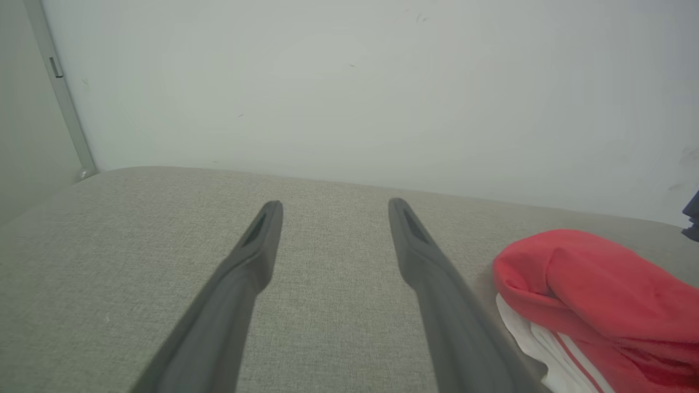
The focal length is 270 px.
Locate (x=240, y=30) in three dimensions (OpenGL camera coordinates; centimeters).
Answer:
(-18.5, 27.4, -45.6)

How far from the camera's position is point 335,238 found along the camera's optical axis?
0.293m

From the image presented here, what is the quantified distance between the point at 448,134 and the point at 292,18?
1.174ft

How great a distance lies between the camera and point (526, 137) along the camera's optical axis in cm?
54.8

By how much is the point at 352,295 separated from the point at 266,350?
79 millimetres

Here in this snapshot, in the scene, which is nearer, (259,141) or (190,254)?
(190,254)

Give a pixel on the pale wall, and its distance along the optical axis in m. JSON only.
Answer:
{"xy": [350, 82], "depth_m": 0.496}

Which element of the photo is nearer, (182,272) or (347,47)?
(182,272)

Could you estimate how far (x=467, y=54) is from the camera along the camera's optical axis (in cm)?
47.2

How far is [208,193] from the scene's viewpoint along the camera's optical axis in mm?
347

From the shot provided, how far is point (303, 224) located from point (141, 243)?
15.9cm

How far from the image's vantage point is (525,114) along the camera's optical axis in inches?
20.65

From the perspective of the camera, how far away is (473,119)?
529 mm

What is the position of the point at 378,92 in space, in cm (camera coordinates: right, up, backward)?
(5.8, 18.2, -50.4)

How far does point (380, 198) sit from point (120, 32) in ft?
1.769

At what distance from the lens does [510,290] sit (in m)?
0.200

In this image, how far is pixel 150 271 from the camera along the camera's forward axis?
22.8 cm

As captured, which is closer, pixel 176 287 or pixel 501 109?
pixel 176 287
